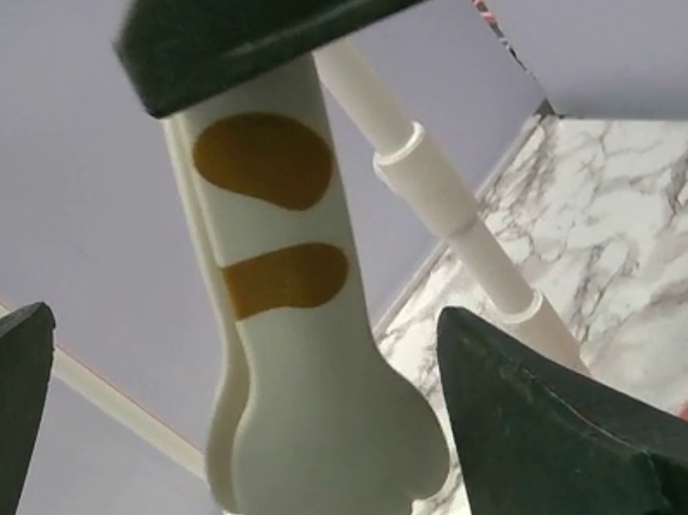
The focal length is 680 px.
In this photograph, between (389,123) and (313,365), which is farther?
(389,123)

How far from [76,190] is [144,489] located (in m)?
0.332

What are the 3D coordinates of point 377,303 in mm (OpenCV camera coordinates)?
(39, 55, 841)

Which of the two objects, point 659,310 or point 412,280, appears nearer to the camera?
point 659,310

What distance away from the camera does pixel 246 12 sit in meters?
0.085

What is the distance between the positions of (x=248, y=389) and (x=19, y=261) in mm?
564

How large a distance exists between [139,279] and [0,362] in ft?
1.911

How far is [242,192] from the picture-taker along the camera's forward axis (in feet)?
0.346

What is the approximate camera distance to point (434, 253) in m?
0.855

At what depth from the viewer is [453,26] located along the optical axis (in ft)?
2.757

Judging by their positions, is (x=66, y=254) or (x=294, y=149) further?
(x=66, y=254)

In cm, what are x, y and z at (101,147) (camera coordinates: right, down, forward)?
(-23.5, -10.6, 63.3)

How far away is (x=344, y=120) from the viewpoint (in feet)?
2.534

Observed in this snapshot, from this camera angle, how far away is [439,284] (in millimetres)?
811

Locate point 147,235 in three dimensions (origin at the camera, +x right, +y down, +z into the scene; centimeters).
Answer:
(-19.9, -2.2, 67.2)

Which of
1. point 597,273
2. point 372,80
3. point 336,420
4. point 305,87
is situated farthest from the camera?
point 597,273

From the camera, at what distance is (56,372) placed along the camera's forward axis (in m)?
0.626

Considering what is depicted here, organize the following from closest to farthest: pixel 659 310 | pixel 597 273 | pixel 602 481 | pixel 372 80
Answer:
pixel 602 481
pixel 372 80
pixel 659 310
pixel 597 273

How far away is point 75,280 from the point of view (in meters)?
0.641

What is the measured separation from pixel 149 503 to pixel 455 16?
67.3 centimetres

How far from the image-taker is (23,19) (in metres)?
0.578

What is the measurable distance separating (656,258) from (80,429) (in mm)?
581

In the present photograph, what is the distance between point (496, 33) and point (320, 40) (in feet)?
2.801
